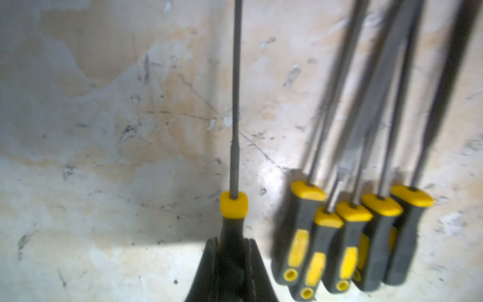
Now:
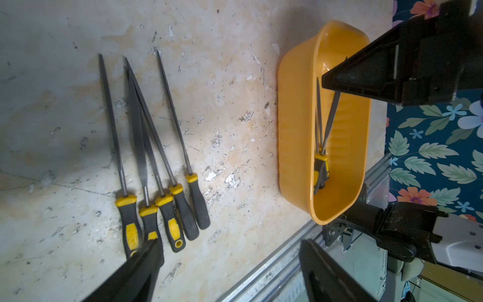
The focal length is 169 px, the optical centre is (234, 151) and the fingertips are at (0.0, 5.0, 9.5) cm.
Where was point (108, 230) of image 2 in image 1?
[263, 217]
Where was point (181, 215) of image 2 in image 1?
[371, 249]
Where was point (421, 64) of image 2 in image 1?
out of view
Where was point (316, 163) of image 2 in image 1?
out of view
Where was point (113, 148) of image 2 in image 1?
[325, 100]
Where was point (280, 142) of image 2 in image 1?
out of view
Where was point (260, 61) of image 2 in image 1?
out of view
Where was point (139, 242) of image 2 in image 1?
[301, 261]
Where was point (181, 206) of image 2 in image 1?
[378, 236]
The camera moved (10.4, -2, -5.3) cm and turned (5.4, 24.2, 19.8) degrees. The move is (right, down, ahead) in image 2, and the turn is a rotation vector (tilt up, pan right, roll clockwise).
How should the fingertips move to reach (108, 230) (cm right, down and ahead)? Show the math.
In image 1: (263, 217)
Lens distortion: small
Corrected for the turn = (263, 217) rotated by (-5.4, -24.2, -19.8) degrees = (216, 233)
Shift in x = 216 - 108 = 108 px
Pixels from centre = 216 - 234 = -18 px
Depth = (focal length * move right - pixels from centre * move ahead) / shift = (169 * 10.4 - (-18) * (-5.3)) / 108 = (1757.6 - 95.4) / 108 = 1662.2 / 108 = 15.4 cm
Right of the camera: about -11.5 cm
Down from the camera: about 6.7 cm
Offset = (right, down, depth) - fingertips = (-11.5, 6.7, 15.4) - (0.0, 5.0, 9.5) = (-11.5, 1.7, 5.9) cm
Between the fingers? no
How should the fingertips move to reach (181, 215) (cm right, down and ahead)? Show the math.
In image 1: (371, 249)
Lens distortion: small
Corrected for the turn = (371, 249) rotated by (-5.4, -24.2, -19.8) degrees = (304, 213)
Shift in x = 304 - 181 = 123 px
Pixels from centre = 304 - 234 = 70 px
Depth = (focal length * move right - pixels from centre * move ahead) / shift = (169 * 10.4 - 70 * (-5.3)) / 123 = (1757.6 - (-371)) / 123 = 2128.6 / 123 = 17.3 cm
Right of the camera: about -5.4 cm
Down from the camera: about 6.1 cm
Offset = (right, down, depth) - fingertips = (-5.4, 6.1, 17.3) - (0.0, 5.0, 9.5) = (-5.4, 1.1, 7.8) cm
Between the fingers? no
